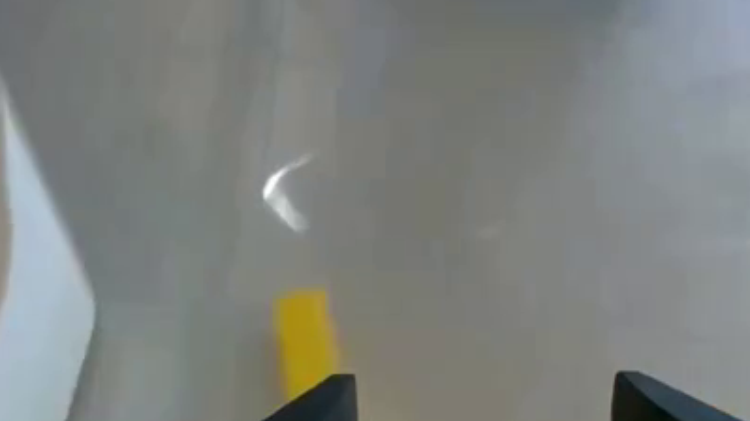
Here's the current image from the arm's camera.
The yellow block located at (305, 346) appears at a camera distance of 17.6 centimeters.
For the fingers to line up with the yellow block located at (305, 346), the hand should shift 5.0 centimeters left.
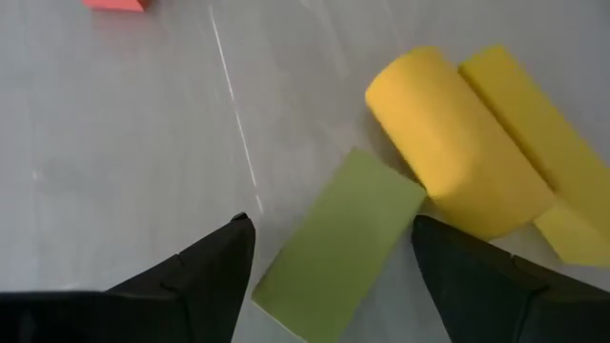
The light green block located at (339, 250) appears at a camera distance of 9.6 centimeters.
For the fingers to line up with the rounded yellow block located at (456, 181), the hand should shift 3.3 centimeters right.
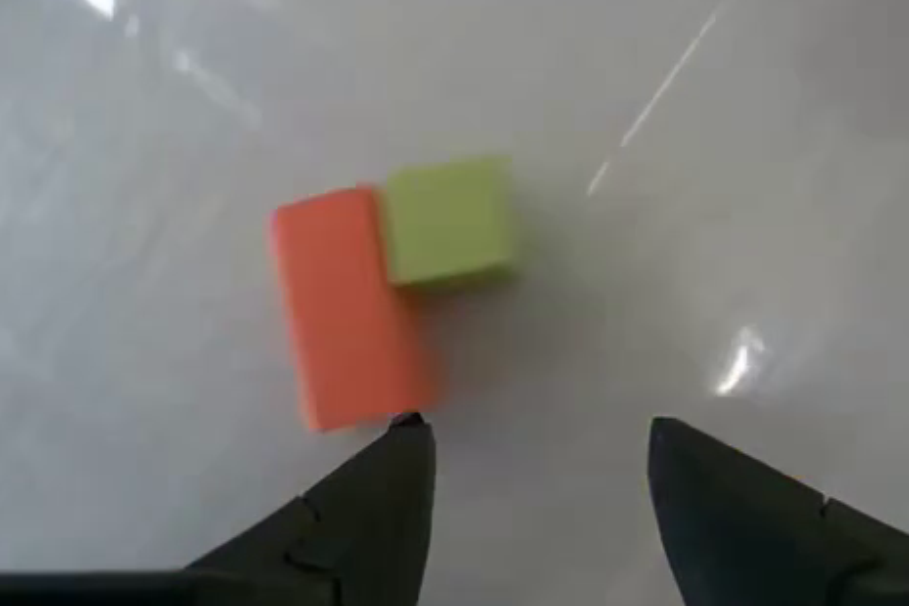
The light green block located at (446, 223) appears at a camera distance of 15.4 centimeters.
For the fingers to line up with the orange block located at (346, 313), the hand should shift 4.5 centimeters left.
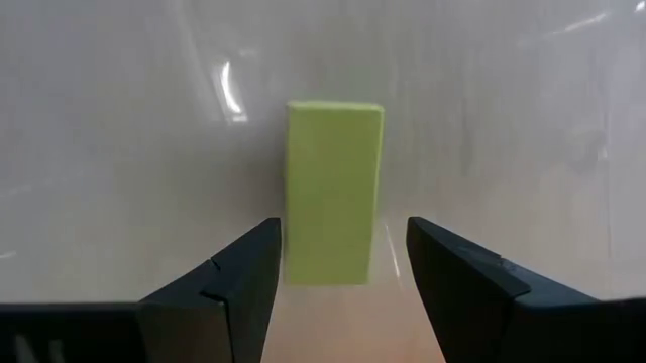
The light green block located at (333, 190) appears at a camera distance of 10.8 centimeters.
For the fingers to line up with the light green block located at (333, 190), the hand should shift 0.6 centimeters left.
